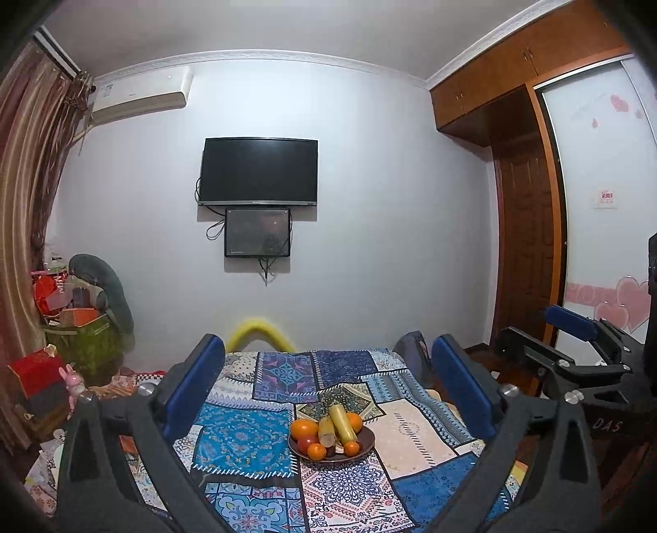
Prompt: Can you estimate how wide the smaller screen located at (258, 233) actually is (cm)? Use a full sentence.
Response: The breadth of the smaller screen located at (258, 233) is about 40.2 cm.

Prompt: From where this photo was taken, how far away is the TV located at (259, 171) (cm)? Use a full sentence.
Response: The TV located at (259, 171) is at a depth of 139.9 cm.

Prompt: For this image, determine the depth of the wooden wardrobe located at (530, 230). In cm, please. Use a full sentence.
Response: Along the camera's viewing axis, the wooden wardrobe located at (530, 230) is 159.3 cm out.

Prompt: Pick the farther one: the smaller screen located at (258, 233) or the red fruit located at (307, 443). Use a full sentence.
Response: Comparing the red fruit located at (307, 443) and the smaller screen located at (258, 233), the more distant object is the smaller screen.

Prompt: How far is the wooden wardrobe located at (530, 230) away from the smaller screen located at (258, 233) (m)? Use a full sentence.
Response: The distance of the wooden wardrobe located at (530, 230) from the smaller screen located at (258, 233) is about 2.087 m.

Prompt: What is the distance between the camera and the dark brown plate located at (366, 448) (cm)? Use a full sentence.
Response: Looking through the camera, the dark brown plate located at (366, 448) is about 42.3 cm away.

